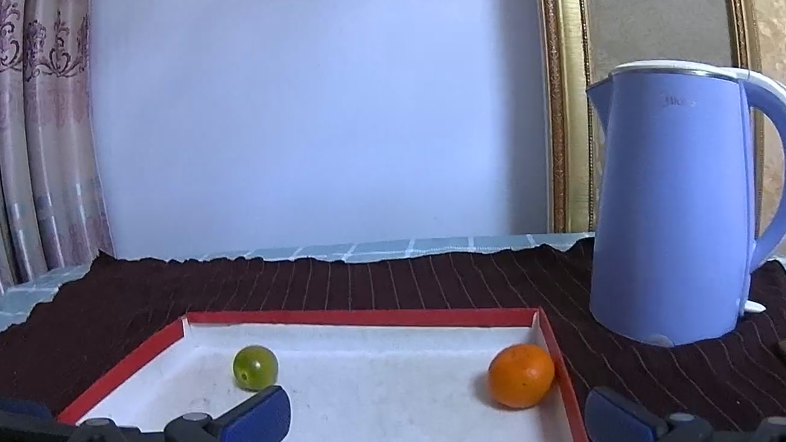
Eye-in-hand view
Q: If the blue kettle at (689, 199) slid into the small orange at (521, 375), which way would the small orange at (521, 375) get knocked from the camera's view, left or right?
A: left
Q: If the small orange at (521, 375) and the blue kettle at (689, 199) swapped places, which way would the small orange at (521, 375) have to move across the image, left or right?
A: right
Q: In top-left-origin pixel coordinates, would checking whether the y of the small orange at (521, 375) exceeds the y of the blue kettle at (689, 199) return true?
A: yes
